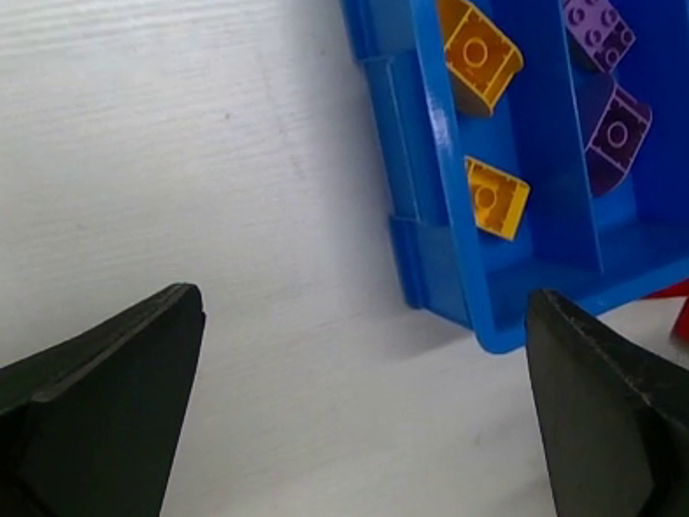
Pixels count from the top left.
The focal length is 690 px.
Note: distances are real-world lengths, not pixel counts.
Input: Checking: how far is point (356, 111) from point (318, 53)?
Output: Somewhere around 3.5 cm.
Input: What's the distance between point (355, 51) and point (76, 360)?
Output: About 27.3 cm apart.
Input: Point (595, 63) from point (556, 305), distance?
Output: Looks like 29.3 cm.
